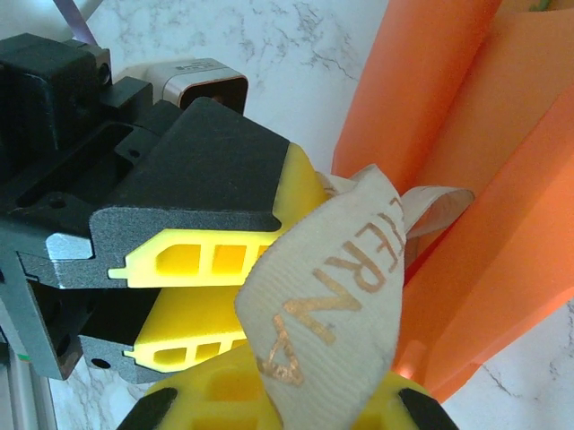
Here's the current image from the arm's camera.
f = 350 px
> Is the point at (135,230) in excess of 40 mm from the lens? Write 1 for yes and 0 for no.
1
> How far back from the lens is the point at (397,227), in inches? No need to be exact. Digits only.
3
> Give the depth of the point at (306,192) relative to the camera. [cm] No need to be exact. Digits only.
9
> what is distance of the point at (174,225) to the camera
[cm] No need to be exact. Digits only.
7
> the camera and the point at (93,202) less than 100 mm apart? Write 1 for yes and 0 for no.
1
